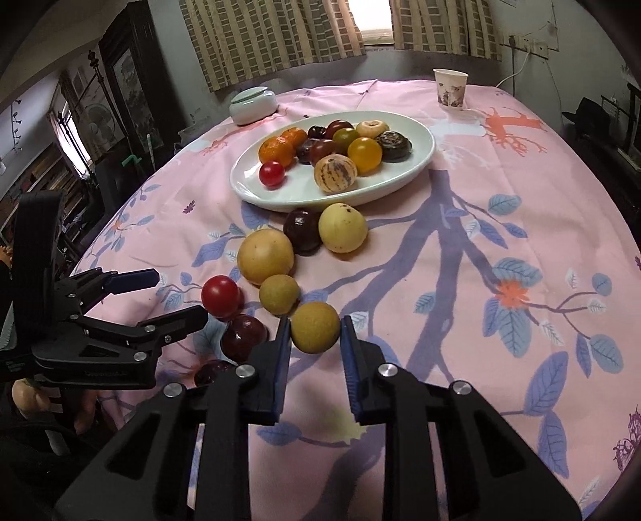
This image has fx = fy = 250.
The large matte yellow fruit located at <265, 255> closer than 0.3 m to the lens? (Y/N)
Y.
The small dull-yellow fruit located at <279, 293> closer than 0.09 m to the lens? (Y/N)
N.
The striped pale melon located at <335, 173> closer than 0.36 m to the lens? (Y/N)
Y.
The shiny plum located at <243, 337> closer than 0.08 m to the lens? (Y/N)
N.
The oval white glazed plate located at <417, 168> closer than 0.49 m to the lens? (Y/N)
Y.
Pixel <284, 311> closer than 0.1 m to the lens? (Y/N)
N.
